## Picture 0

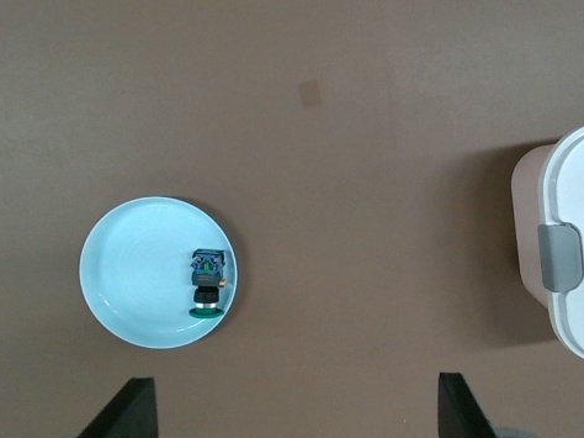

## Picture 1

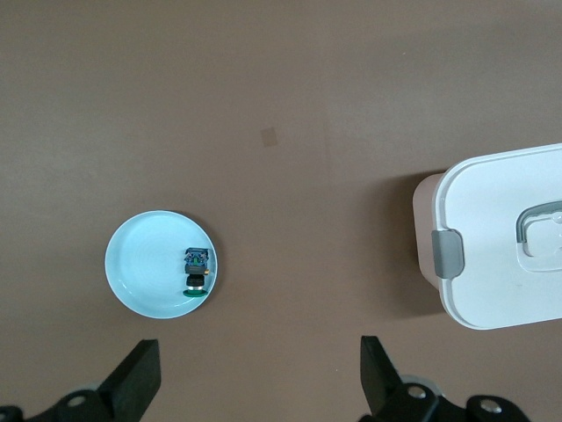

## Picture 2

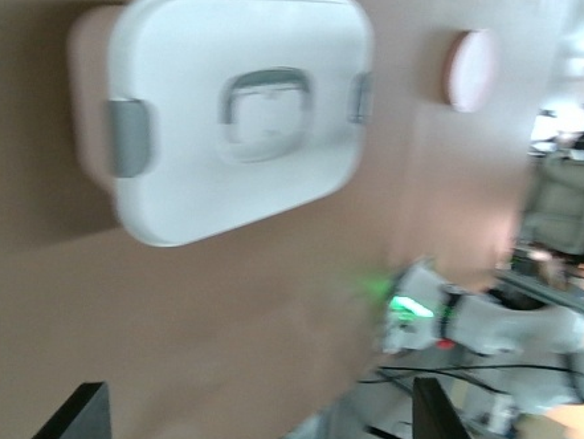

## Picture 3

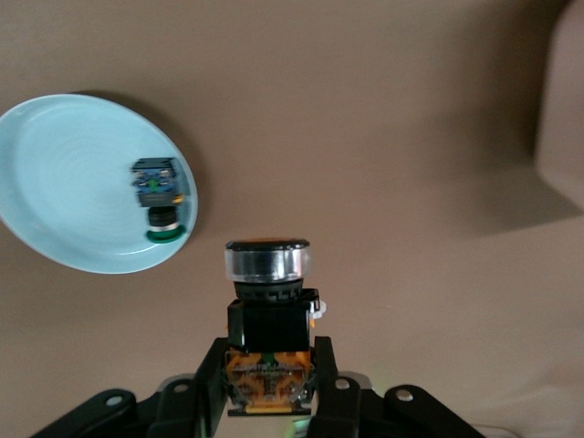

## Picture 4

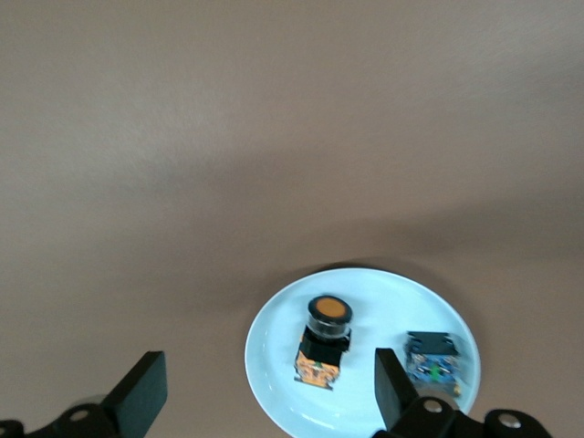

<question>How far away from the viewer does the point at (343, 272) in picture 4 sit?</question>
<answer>0.275 m from the camera.</answer>
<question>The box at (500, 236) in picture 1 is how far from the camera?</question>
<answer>Maybe 0.444 m.</answer>
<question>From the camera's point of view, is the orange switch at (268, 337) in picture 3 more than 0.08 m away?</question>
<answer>yep</answer>
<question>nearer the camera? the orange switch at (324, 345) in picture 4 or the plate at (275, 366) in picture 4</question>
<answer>Pretty sure it's the orange switch.</answer>
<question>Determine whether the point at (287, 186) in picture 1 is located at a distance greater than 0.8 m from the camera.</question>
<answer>nope</answer>
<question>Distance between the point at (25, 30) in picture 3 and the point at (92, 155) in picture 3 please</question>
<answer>Roughly 0.106 m in a straight line.</answer>
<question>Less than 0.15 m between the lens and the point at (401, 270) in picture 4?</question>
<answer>nope</answer>
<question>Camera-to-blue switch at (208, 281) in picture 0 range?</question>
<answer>Depth: 0.571 m.</answer>
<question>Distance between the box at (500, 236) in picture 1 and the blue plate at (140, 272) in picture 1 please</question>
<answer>Best guess: 0.554 m.</answer>
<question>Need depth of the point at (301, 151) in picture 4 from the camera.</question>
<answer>I'd estimate 0.256 m.</answer>
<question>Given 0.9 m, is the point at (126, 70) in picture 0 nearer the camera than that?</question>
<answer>yep</answer>
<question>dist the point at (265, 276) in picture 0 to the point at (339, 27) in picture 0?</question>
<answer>approx 0.314 m</answer>
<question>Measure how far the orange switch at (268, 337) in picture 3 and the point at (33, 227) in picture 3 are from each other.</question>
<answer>Just about 0.332 m.</answer>
